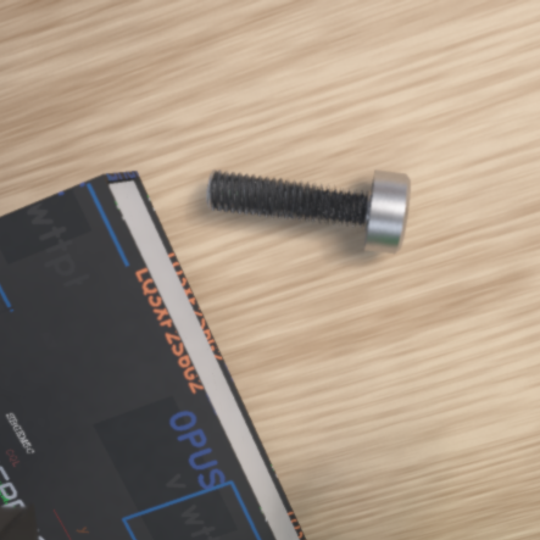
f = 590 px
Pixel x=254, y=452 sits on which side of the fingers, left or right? left
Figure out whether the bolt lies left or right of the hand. left
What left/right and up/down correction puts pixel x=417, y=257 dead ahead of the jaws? 2.1 cm right; 2.5 cm up
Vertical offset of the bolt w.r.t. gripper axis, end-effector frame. 4.3 cm up
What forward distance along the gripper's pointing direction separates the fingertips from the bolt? 8.1 cm
